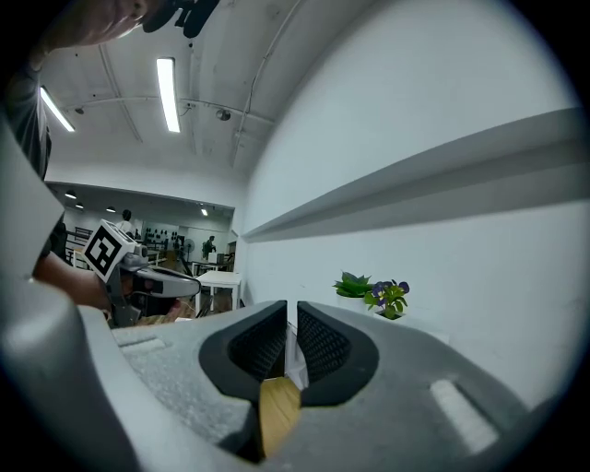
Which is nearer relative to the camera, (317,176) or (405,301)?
(405,301)

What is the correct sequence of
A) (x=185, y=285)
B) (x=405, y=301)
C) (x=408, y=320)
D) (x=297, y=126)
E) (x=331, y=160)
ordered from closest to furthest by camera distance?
1. (x=185, y=285)
2. (x=405, y=301)
3. (x=408, y=320)
4. (x=331, y=160)
5. (x=297, y=126)

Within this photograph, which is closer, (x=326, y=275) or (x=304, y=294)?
(x=326, y=275)

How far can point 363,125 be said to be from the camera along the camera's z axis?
0.433m

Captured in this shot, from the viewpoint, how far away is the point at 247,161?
2928 mm

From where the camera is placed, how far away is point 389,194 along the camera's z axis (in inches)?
19.28

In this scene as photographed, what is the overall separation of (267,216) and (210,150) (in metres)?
2.715

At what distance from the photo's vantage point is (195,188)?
263.3 centimetres

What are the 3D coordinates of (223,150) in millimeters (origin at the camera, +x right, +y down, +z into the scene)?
(-1565, -1879, 2679)

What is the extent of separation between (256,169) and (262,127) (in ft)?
2.365

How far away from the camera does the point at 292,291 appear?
1.056 meters

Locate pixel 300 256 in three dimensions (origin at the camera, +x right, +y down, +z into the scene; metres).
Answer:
(0.054, 0.173, 1.032)

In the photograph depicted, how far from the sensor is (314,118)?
0.771 meters

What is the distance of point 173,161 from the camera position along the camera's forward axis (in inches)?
94.31

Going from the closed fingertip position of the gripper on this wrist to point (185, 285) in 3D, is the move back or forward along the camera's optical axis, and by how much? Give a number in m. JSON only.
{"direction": "forward", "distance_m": 0.068}

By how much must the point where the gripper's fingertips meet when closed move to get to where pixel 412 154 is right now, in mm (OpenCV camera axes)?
(339, -274, 176)

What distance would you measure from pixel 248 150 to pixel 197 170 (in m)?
1.312

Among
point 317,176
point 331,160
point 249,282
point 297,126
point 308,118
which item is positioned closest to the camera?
point 331,160

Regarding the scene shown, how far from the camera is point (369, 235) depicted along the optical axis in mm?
560

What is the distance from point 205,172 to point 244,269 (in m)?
2.417

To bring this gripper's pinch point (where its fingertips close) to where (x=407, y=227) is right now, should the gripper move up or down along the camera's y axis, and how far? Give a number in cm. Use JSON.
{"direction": "up", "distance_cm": 7.7}

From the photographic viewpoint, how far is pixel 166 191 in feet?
7.517

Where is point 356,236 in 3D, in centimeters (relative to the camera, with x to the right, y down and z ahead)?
(29.9, 1.3, 62.0)

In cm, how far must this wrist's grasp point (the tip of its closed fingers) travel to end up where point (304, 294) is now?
88.6

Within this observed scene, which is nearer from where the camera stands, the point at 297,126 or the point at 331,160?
the point at 331,160

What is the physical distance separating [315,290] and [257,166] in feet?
7.513

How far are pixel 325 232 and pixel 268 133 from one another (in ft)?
7.018
